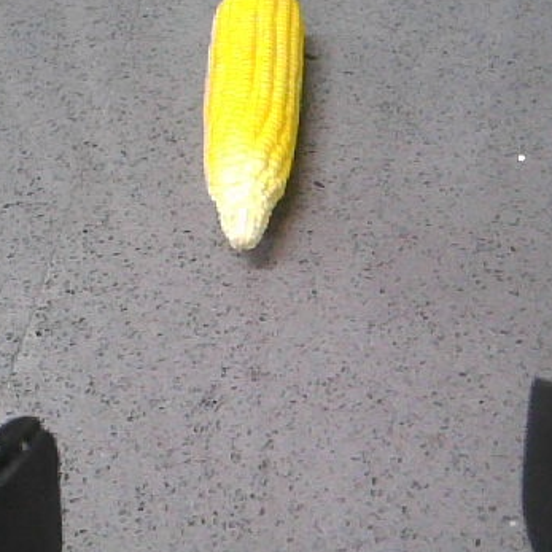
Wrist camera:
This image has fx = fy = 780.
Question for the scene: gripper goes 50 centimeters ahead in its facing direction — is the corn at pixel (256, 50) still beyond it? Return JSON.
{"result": false}
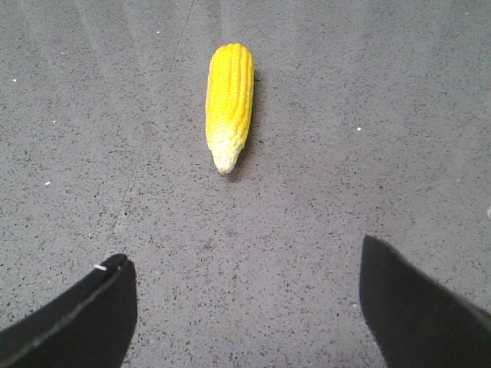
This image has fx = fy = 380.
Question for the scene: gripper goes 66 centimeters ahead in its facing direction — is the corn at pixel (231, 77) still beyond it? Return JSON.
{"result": false}
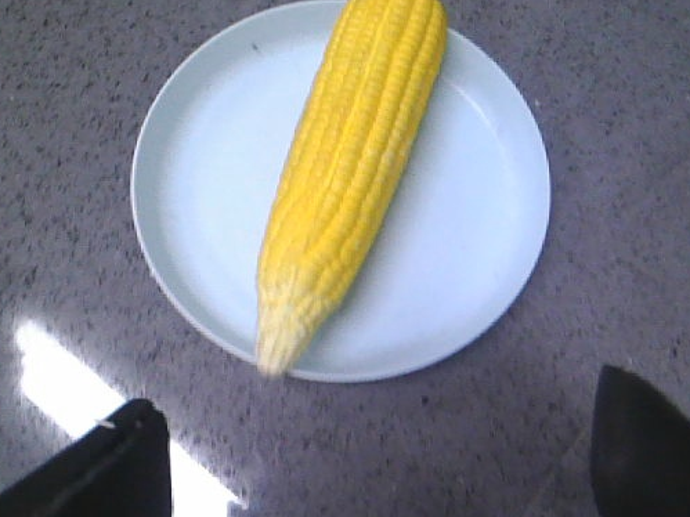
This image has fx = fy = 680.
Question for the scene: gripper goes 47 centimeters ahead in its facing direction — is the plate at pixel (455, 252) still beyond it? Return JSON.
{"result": false}
